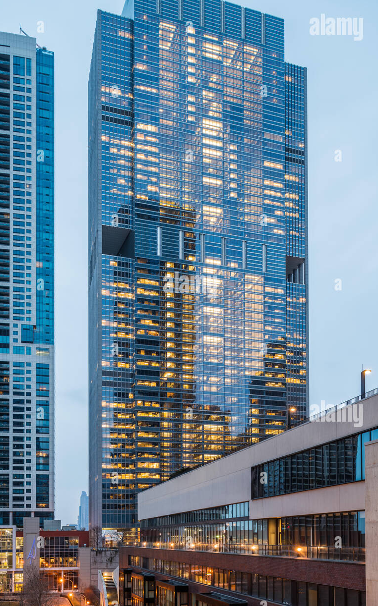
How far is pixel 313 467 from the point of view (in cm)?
3579

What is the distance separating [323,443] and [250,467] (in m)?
12.0

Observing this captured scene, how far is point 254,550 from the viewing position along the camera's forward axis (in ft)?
130

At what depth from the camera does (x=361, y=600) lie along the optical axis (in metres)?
26.3

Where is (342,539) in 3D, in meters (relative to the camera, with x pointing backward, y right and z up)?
(-31.67, 7.56, -11.69)

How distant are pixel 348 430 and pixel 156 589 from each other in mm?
39539

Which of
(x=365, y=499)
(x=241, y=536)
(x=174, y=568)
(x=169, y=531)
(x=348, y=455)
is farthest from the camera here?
(x=169, y=531)

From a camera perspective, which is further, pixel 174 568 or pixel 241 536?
pixel 174 568

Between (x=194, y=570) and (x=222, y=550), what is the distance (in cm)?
836

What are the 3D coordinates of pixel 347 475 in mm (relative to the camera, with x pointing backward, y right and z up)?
(-31837, 7834, -8574)

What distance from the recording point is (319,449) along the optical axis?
3545cm

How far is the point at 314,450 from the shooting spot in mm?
35982

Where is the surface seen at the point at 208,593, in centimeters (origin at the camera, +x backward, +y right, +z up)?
(-4489, 133, -2031)

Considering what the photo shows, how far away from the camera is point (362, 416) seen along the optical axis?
1210 inches

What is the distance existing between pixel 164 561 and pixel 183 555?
8.69m

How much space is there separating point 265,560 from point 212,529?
714 inches

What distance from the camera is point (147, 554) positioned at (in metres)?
73.4

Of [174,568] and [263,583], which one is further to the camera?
[174,568]

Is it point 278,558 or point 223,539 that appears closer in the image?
point 278,558

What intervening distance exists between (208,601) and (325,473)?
14.4 m

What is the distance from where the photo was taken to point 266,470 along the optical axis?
42.7 meters

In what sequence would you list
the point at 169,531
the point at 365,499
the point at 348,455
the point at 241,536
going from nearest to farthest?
the point at 365,499 < the point at 348,455 < the point at 241,536 < the point at 169,531

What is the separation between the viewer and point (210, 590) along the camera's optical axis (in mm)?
47566
